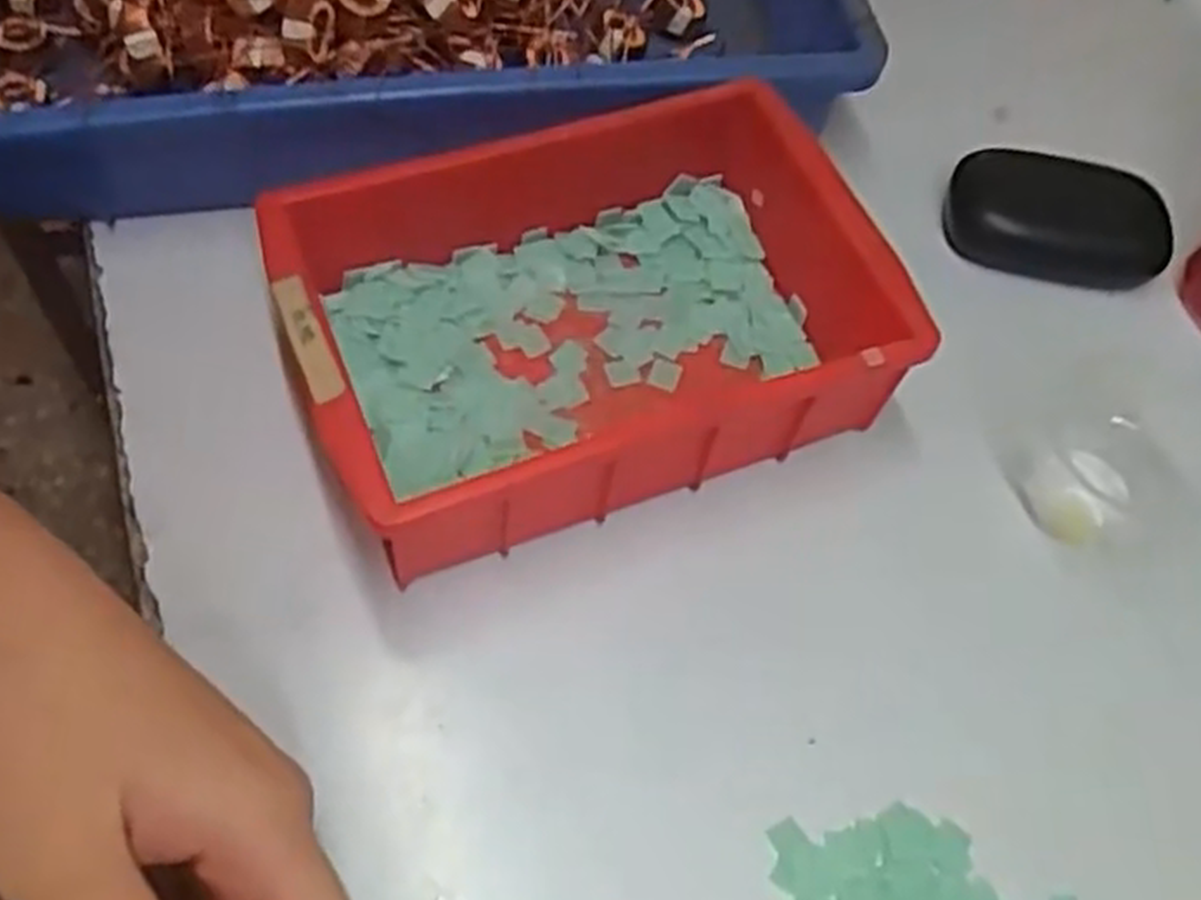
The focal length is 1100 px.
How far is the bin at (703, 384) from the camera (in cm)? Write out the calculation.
Edge pixels: (302, 415), (877, 225)
Real size ≈ 21.3 cm
Apparent size = √((877 − 302)² + (415 − 225)²) = 606 px
Distance = focal length × real size / apparent size = 1100 × 21.3 / 606 = 38.7 cm
